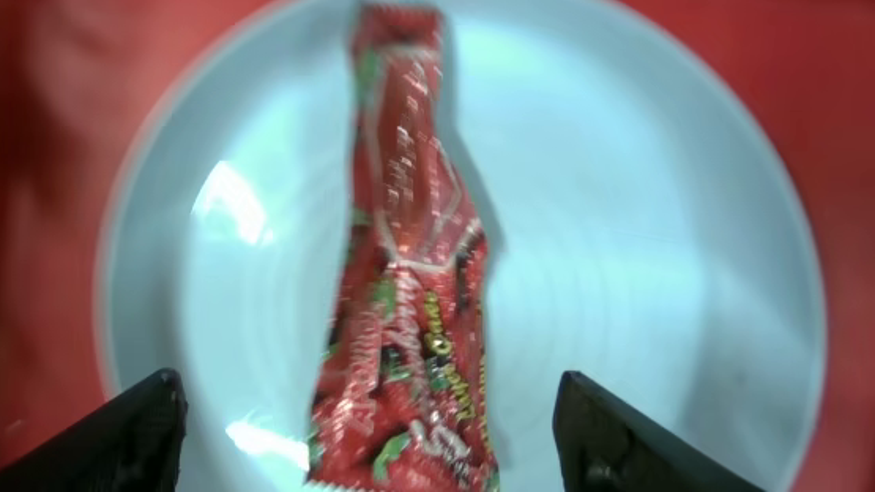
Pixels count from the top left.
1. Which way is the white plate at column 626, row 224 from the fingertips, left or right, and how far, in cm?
Right 6.7 centimeters.
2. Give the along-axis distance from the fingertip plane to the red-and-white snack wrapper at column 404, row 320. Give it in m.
0.042 meters.
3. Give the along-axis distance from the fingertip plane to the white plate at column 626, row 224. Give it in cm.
4.7 centimeters.
